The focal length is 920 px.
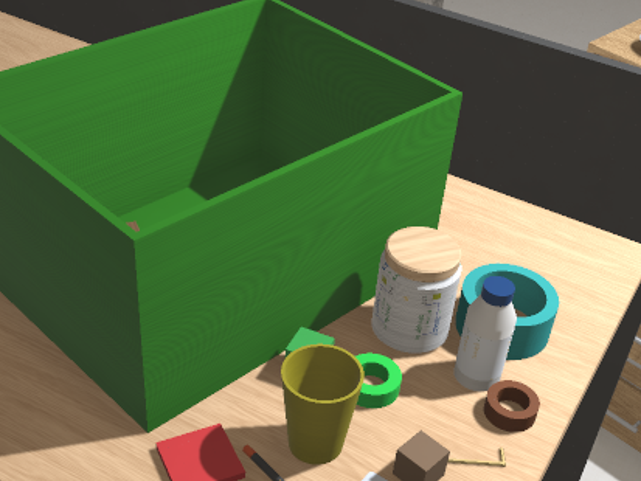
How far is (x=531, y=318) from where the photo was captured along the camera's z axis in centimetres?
93.1

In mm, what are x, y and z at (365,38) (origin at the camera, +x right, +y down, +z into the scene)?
(65, -292, 1348)

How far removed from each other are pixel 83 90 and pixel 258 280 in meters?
0.299

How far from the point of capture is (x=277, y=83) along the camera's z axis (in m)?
1.143

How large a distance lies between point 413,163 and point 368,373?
21.7cm

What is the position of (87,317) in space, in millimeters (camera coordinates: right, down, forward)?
(-209, 69, 834)

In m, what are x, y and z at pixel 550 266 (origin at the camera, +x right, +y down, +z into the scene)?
(0.272, 0.030, 1.085)

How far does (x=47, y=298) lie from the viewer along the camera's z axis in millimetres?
889

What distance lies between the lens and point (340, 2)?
1.340 m

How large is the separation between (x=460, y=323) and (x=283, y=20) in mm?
411

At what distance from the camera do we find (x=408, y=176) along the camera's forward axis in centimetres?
94.6

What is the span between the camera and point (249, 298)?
2.789 ft

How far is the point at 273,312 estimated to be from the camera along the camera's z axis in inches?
35.05

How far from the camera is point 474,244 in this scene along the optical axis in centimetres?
110.9

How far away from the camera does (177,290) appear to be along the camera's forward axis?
77.2 cm

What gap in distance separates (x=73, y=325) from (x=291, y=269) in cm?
20.9

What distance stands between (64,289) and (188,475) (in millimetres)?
206
